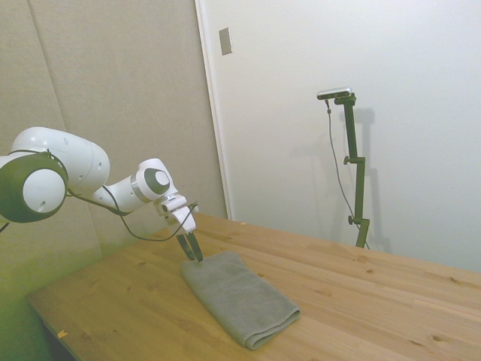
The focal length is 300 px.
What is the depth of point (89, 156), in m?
0.608
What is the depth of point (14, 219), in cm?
44.6
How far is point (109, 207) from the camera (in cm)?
82.4
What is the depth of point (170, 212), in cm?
87.7
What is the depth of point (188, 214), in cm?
86.9
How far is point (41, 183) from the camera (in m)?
0.451
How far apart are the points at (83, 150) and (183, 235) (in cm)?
47.7
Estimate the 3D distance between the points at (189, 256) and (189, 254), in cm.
0.8
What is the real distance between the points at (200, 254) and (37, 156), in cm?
54.4
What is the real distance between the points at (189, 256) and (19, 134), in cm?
60.4
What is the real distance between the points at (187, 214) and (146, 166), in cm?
18.6
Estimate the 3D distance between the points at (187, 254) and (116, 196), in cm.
30.3
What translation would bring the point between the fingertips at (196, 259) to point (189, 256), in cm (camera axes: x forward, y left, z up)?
3.2, 2.7, 0.1
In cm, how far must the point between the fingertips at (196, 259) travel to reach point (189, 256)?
4.3
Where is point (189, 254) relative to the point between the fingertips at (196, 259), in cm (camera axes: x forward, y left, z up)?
3.3, 2.7, 0.6
